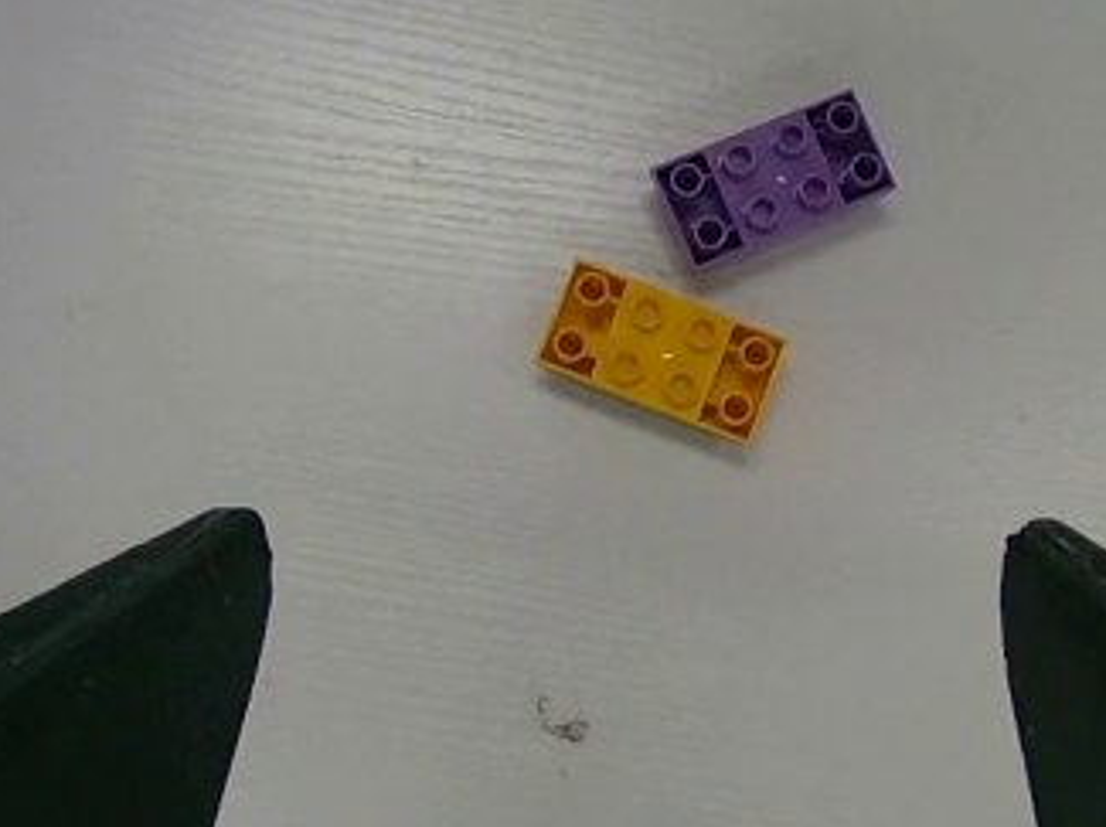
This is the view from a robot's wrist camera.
**In pixel coordinates where y counts downward from the top row, which of the orange brick @ [665, 348] or the purple brick @ [781, 178] has the larger y value?**
the orange brick

**With pixel x increasing to the right, is the purple brick @ [781, 178]'s x-coordinate minus the image centre's x positive or negative?**
positive

**If y coordinates were measured upward from the bottom edge of the photo, which of the purple brick @ [781, 178] or the orange brick @ [665, 348] would have the smaller y?**
the orange brick

